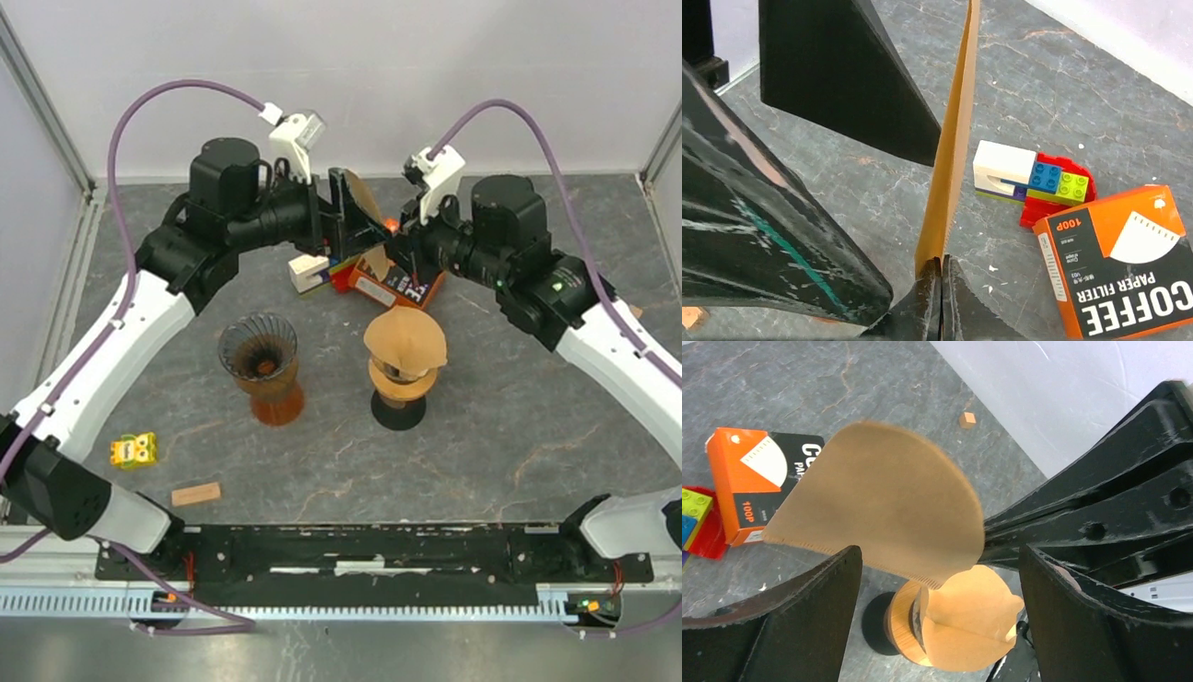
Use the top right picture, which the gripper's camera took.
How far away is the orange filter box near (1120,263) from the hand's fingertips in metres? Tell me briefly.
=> Approximately 0.298 meters.
